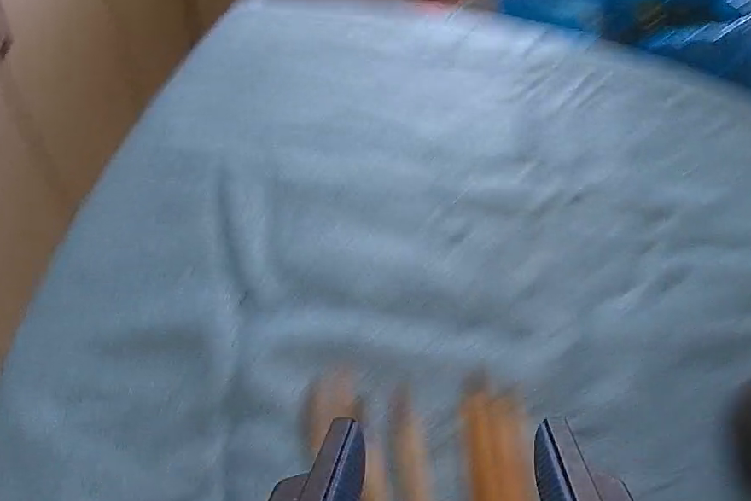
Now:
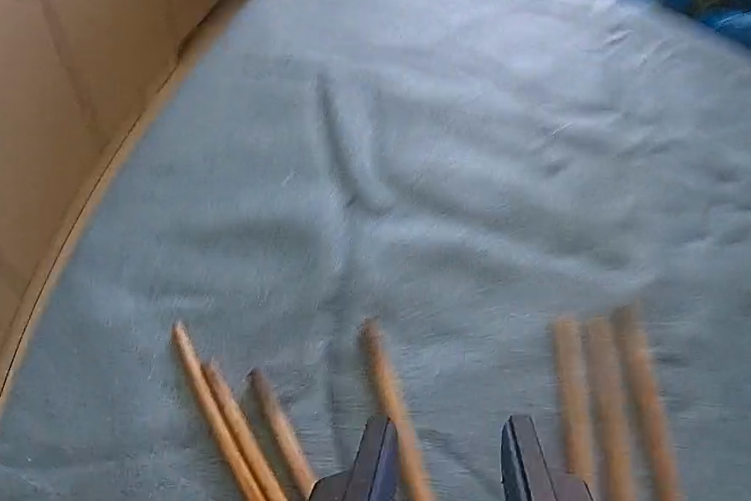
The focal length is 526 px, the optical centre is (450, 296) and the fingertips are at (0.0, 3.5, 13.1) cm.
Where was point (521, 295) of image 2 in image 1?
[415, 382]
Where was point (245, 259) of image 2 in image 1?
[147, 366]
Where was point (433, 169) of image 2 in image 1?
[327, 255]
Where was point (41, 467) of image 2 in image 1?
out of view
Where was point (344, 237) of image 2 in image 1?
[236, 337]
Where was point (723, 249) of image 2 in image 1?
[653, 298]
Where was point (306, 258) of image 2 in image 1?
[202, 360]
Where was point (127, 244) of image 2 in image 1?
[47, 357]
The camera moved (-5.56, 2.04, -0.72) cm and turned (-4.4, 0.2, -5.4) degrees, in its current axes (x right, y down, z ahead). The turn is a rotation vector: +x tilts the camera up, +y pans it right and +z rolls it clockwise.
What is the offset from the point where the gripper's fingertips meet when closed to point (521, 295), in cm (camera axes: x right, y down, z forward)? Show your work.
Match in image 1: (415, 382)
Lens distortion: small
Without the rotation = (415, 382) rotated by (4.4, -0.2, 5.4) degrees = (408, 337)
Shift in x = 408 - 521 = -113 px
Pixels from centre = 408 - 450 = -42 px
Depth = (focal length * move right - pixels from centre * move ahead) / shift = (526 * (-5.56) - (-42) * (-0.72)) / (-113) = (-2924.56 - 30.24) / (-113) = -2954.8 / (-113) = 26.1 cm
Right of the camera = (x - centre x) * depth / focal length = (521 - 450) * 26.1 / 526 = 3.5 cm
Down from the camera = (y - centre y) * depth / focal length = (295 - 296) * 26.1 / 526 = 0.0 cm
From the fingertips = (right, down, depth) - fingertips = (3.5, 0.0, 26.1) - (0.0, 3.5, 13.1) = (3.5, -3.5, 13.0) cm
Between the fingers? no
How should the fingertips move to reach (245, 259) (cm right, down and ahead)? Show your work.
Match in image 1: (147, 366)
Lens distortion: too large to triangulate
Depth by eye ~ 23.7 cm
Right of the camera ~ -9.8 cm
Down from the camera ~ -1.8 cm
From the fingertips = (right, down, depth) - fingertips = (-9.8, -1.8, 23.7) - (0.0, 3.5, 13.1) = (-9.8, -5.3, 10.6) cm
Between the fingers? no
